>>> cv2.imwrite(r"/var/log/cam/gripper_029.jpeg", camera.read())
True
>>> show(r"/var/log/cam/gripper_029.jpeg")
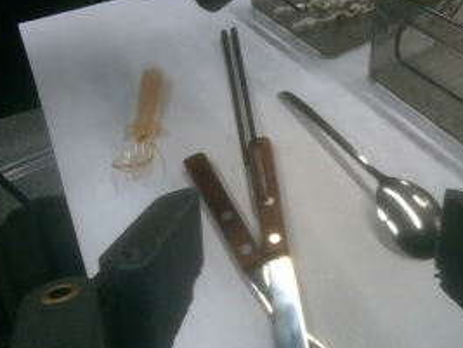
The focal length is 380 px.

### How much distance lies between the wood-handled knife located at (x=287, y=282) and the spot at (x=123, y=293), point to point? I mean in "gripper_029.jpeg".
Approximately 134 millimeters.

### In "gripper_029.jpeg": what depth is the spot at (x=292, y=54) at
It's 354 millimeters away.

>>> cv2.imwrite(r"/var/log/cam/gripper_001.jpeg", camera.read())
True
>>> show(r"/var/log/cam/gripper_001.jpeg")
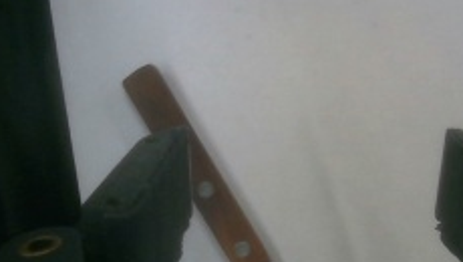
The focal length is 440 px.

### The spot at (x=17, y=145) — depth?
The spot at (x=17, y=145) sits about 266 millimeters away.

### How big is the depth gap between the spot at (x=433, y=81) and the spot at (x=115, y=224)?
Something like 110 millimeters.

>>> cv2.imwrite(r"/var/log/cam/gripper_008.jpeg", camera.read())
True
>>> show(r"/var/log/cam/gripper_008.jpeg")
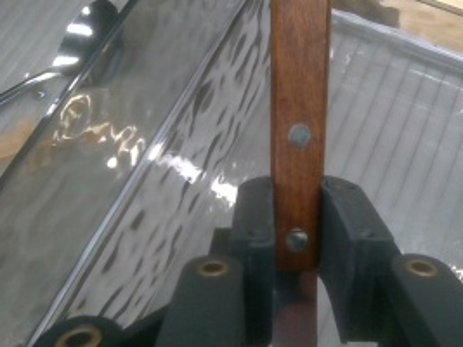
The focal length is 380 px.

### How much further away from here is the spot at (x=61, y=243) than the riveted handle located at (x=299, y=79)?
96 millimeters more distance.

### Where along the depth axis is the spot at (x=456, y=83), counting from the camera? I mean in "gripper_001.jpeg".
The spot at (x=456, y=83) sits about 176 millimeters away.

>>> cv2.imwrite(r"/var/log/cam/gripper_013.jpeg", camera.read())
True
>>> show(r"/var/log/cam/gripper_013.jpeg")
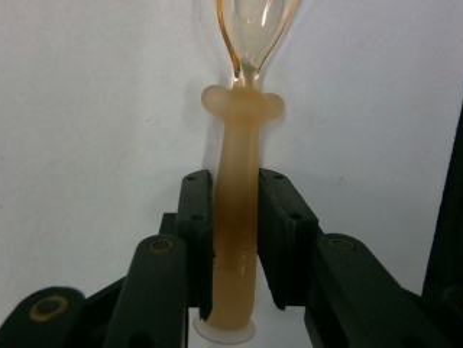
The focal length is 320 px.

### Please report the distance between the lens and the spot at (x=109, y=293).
Its depth is about 64 millimeters.

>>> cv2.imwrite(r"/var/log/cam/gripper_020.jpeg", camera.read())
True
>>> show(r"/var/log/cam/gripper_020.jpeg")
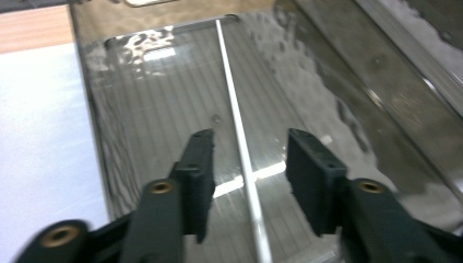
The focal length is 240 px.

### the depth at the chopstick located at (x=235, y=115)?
About 210 millimeters from the camera.

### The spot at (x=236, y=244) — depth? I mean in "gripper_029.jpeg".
The camera is 208 millimeters from the spot at (x=236, y=244).

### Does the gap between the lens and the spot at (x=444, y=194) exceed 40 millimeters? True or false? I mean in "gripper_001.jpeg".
True

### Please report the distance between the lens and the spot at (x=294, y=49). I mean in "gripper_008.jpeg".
It's roughly 80 millimeters from the lens.

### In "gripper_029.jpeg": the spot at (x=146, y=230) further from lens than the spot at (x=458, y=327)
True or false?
False

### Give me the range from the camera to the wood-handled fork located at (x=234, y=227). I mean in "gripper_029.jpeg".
The depth is 217 millimeters.

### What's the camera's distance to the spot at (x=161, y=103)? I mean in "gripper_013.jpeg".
Its depth is about 105 millimeters.

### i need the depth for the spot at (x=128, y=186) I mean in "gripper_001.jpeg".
78 millimeters or so.

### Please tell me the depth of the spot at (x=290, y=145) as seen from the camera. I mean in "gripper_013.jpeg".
Its depth is about 108 millimeters.

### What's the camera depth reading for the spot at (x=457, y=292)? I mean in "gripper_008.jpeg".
Around 58 millimeters.

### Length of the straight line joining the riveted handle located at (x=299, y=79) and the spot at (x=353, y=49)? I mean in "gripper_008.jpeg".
Just about 159 millimeters.

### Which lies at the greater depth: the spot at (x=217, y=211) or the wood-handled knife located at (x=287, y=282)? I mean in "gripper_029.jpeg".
The spot at (x=217, y=211) is more distant.

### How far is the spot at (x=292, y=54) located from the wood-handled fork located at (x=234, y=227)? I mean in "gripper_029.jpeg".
Approximately 205 millimeters.

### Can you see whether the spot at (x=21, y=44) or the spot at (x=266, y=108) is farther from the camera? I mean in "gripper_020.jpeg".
The more distant is the spot at (x=21, y=44).

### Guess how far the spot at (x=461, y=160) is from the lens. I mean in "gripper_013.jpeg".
Its depth is about 112 millimeters.

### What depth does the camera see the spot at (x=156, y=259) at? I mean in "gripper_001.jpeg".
The camera is 78 millimeters from the spot at (x=156, y=259).

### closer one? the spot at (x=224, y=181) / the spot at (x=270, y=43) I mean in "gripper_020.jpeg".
The nearer one is the spot at (x=224, y=181).

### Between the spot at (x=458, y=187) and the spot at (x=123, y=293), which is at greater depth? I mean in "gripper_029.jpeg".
The spot at (x=458, y=187) is more distant.

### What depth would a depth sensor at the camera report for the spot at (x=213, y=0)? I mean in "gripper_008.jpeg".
It's about 204 millimeters away.

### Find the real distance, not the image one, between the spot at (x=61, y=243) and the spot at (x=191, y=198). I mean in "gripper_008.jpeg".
I'd say 61 millimeters.

